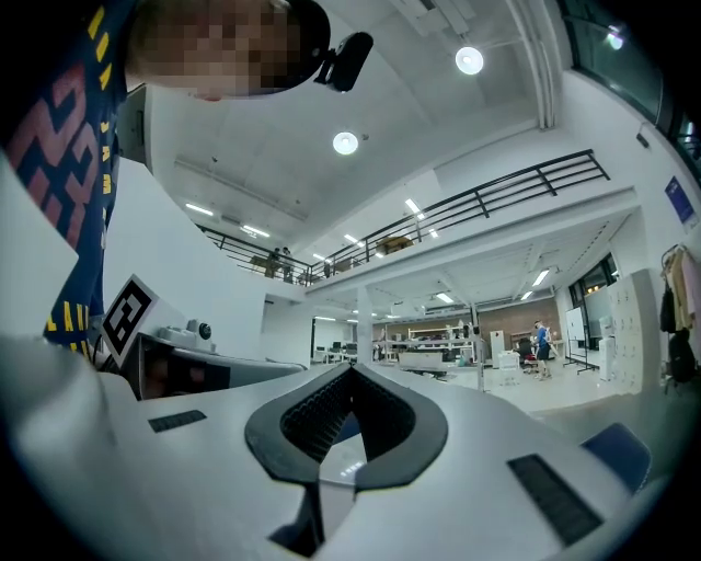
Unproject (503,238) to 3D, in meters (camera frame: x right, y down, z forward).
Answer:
(2.042, -0.621, 1.726)

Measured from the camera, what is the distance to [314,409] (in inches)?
2.89

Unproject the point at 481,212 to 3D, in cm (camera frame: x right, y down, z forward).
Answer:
(218.2, -121.9, 223.7)

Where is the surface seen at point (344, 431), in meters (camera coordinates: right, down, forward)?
(-0.035, 0.699, 0.634)

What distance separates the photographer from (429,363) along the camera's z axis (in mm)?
2272

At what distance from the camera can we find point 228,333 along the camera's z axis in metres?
2.119

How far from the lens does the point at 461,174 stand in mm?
2716

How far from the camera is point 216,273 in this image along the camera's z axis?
2.101 m

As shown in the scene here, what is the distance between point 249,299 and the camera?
8.327 feet

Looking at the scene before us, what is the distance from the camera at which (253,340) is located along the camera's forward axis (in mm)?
2452

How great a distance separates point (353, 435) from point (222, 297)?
8.348 ft

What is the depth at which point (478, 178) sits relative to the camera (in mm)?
2420

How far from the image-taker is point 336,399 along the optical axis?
0.091m
